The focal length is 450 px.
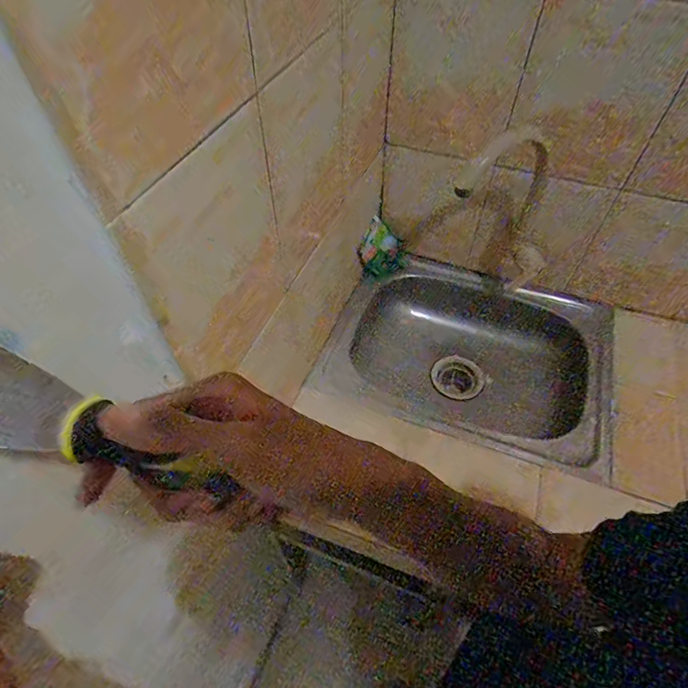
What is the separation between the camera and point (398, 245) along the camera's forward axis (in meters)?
0.880

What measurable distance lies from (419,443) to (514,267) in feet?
1.215

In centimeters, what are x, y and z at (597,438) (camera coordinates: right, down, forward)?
(37.8, 14.1, 66.6)

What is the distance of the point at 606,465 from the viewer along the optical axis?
26.19 inches

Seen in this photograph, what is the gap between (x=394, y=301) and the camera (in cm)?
94.6

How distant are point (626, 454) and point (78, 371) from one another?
70.1cm

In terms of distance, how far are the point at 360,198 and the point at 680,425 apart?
610 millimetres

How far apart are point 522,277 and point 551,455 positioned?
330mm

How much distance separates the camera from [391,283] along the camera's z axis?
3.044ft

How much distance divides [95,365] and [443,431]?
537 mm

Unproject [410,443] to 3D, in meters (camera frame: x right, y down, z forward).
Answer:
(0.109, 0.165, 0.739)

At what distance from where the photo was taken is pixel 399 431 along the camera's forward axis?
739mm

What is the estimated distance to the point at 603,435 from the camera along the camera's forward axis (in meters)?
0.660

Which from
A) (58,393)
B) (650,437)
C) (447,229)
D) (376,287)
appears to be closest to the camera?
(58,393)

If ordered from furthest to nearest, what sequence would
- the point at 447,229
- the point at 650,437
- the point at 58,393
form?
the point at 447,229, the point at 650,437, the point at 58,393

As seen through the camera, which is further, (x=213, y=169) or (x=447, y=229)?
(x=447, y=229)

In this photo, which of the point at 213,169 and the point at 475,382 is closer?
the point at 213,169

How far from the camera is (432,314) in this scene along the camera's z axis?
3.099 feet

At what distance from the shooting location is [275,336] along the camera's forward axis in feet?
2.429

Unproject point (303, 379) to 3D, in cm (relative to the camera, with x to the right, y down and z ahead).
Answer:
(-6.8, 5.9, 75.4)

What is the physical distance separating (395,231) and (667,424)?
53.5cm

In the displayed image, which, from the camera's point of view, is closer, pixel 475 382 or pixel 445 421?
pixel 445 421

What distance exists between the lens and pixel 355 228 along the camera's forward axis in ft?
2.770
